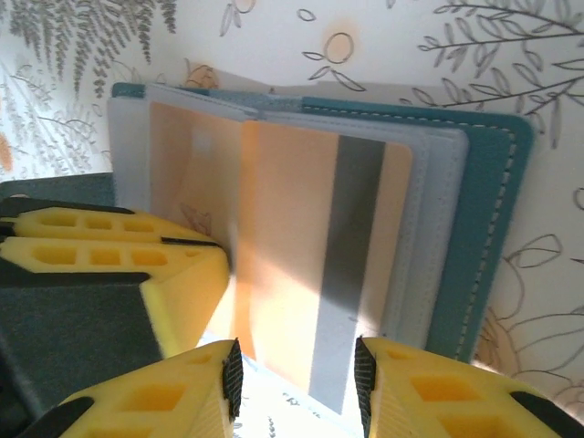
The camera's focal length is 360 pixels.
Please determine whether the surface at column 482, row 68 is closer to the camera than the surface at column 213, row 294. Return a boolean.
true

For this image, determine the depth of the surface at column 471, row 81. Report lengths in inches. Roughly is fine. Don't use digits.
three inches

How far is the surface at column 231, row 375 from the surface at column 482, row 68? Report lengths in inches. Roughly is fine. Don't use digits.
four inches

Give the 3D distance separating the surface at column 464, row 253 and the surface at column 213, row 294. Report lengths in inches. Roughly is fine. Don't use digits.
three inches

